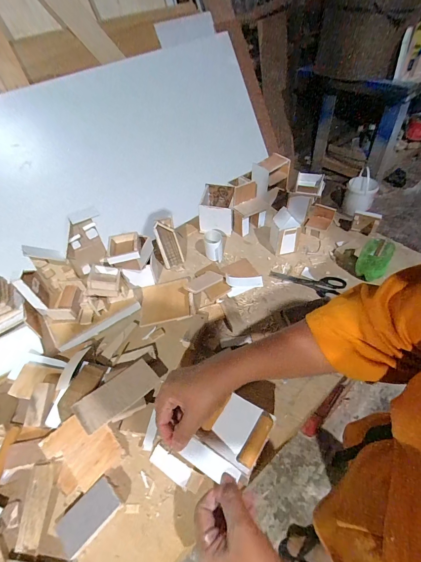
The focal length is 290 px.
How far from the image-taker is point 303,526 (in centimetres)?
95.6

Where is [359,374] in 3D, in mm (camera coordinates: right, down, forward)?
(179, 112, 346)

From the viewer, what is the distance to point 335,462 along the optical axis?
3.442 ft

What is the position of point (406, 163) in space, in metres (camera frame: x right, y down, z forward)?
(1.563, -0.940, 2.303)

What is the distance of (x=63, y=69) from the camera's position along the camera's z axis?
3.526ft

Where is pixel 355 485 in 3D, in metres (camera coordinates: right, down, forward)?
(0.180, 0.255, 0.360)

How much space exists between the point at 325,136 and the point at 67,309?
8.098ft

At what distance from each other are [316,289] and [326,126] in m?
2.126

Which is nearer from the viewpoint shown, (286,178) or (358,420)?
(286,178)

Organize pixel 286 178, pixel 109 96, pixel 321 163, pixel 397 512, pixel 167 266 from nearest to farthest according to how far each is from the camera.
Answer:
1. pixel 397 512
2. pixel 167 266
3. pixel 286 178
4. pixel 109 96
5. pixel 321 163

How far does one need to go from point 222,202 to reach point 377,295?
1.643 ft

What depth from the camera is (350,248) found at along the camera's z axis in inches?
25.26

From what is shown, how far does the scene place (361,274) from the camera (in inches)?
23.19

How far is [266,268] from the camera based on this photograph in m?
0.637

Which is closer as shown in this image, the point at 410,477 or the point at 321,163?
the point at 410,477

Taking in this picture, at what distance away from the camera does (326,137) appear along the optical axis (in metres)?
2.324

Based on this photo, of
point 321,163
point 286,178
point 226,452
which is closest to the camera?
point 226,452

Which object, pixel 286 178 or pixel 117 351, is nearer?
pixel 117 351

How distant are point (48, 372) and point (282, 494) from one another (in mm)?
947

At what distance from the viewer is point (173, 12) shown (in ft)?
4.776

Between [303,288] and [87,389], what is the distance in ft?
1.442

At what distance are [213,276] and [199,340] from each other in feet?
0.491

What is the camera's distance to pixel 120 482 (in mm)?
399
